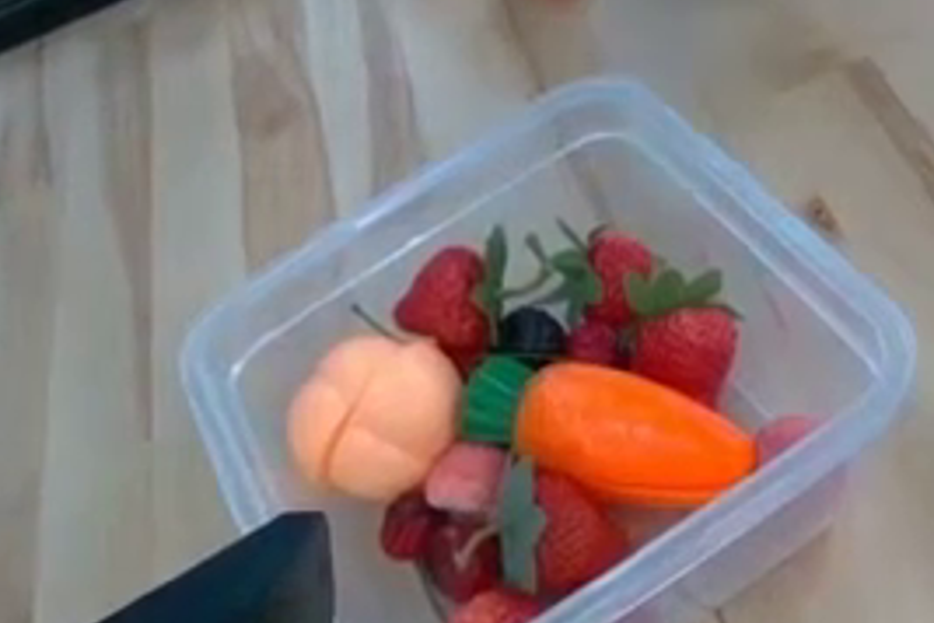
Moving from the orange carrot to the round peach-orange fruit @ (369, 407), does the horizontal pixel coordinate increase? -> No.
If a robot correctly reported which side of the orange carrot the round peach-orange fruit @ (369, 407) is on, what did it report, right or left? -> Left.
